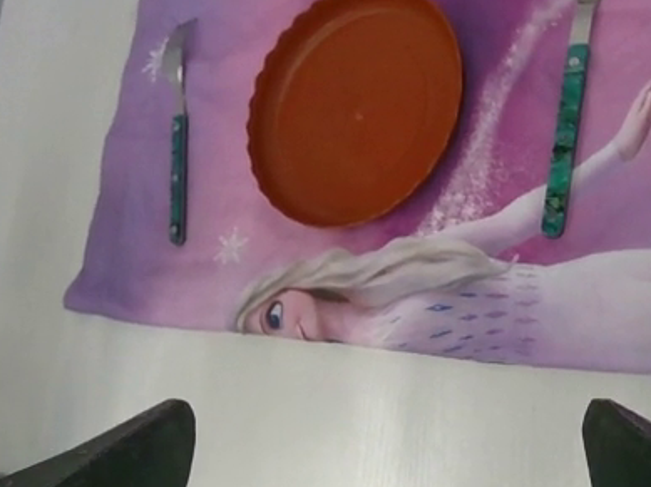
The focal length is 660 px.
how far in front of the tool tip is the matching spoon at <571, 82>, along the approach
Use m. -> 0.272 m
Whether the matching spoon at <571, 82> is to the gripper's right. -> Yes
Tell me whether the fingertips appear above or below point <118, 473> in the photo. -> Above
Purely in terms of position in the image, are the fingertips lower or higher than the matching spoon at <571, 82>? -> Lower
